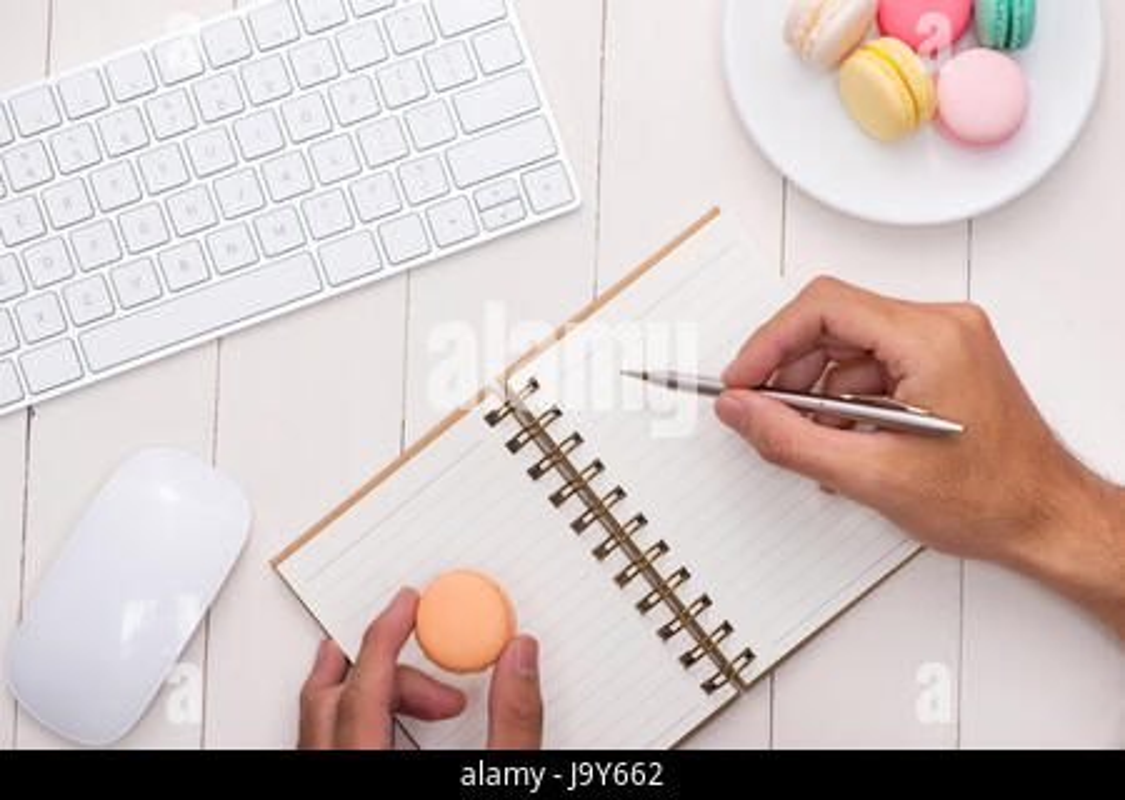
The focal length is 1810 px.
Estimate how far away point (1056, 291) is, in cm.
70.0
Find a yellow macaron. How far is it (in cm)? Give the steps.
Pixel: (888, 88)
Edges: (861, 48), (913, 131)
Size in the image = √((913 − 861)² + (131 − 48)²) = 98 px
Physical size ≈ 3.6 cm
Depth = focal length × physical size / size in the image = 1810 × 3.6 / 98 = 66.5 cm
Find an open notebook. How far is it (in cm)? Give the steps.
Pixel: (611, 516)
Edges: (331, 631), (756, 456)
Size in the image = √((756 − 331)² + (631 − 456)²) = 460 px
Physical size ≈ 17.6 cm
Depth = focal length × physical size / size in the image = 1810 × 17.6 / 460 = 69.3 cm
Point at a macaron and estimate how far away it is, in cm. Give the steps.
Pixel: (463, 621)
Edges: (463, 671), (466, 571)
Size in the image = √((466 − 463)² + (671 − 571)²) = 100 px
Physical size ≈ 3.7 cm
Depth = focal length × physical size / size in the image = 1810 × 3.7 / 100 = 67.0 cm
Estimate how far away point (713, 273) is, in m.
0.70
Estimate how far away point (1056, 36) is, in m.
0.67
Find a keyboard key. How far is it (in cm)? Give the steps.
Pixel: (201, 313)
Edges: (86, 353), (316, 271)
Size in the image = √((316 − 86)² + (353 − 271)²) = 244 px
Physical size ≈ 9.3 cm
Depth = focal length × physical size / size in the image = 1810 × 9.3 / 244 = 69.0 cm
